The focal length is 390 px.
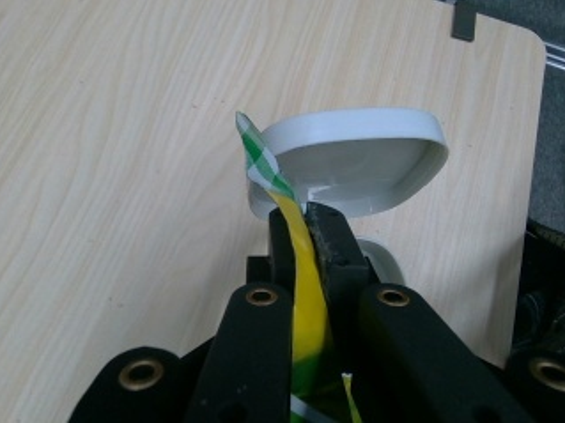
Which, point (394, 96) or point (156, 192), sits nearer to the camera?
point (156, 192)

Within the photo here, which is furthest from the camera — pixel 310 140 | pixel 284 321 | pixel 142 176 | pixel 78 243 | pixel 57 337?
pixel 142 176

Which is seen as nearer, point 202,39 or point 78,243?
point 78,243

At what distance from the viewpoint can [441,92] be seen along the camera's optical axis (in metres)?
0.352

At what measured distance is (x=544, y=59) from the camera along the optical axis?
1.232 feet

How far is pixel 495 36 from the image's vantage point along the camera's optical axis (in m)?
0.378

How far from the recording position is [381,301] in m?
0.072

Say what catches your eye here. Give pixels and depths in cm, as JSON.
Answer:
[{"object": "white bowl", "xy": [355, 161], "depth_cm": 15.0}]

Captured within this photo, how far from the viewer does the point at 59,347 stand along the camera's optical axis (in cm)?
25.6

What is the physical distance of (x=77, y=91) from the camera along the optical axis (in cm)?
31.6

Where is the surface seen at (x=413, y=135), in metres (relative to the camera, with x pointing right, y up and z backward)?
(0.042, 0.024, -0.124)

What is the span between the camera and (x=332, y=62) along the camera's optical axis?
349mm

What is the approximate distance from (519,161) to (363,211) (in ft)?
0.747

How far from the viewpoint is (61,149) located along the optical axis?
0.981ft

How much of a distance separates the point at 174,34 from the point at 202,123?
0.310 ft

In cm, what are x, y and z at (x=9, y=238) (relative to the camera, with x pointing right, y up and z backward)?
(-20.1, -2.0, -27.4)

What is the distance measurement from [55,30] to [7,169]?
0.442 feet

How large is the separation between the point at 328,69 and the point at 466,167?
5.78 inches
